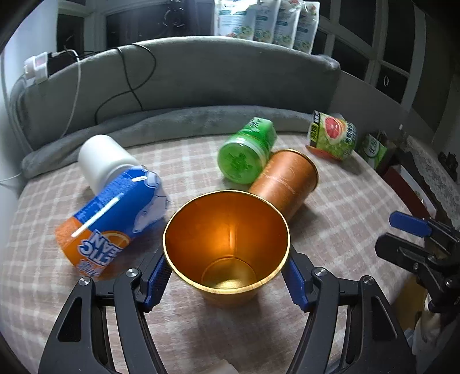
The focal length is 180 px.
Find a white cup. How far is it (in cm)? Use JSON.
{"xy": [103, 158], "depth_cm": 16.3}
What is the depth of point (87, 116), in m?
0.250
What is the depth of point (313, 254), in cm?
17.2
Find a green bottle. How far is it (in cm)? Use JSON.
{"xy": [243, 156], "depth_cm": 21.1}
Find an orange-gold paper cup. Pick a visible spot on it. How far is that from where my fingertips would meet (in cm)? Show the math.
Where the fingertips would meet: pixel (226, 237), depth: about 13.1 cm
Orange-gold paper cup: pixel (288, 178), depth: about 17.1 cm
Ahead = object depth - fingertip depth = 17.1 - 13.1 = 4.0 cm
Right of the fingertips: about 6.2 cm
Down from the fingertips: about -4.8 cm
Total distance = sqrt(ahead^2 + right^2 + down^2) = sqrt(4.0^2 + 6.2^2 + (-4.8)^2) = 8.8 cm
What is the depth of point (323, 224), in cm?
20.1
